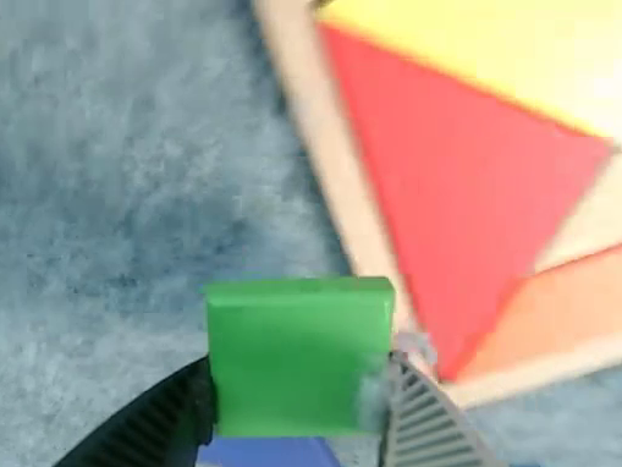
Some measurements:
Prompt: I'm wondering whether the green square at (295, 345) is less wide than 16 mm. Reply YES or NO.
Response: NO.

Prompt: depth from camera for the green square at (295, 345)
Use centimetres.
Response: 11.4 cm.

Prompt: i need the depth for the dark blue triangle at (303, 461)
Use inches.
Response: 6.5 in.

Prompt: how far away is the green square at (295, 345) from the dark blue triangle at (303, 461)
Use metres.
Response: 0.065 m.

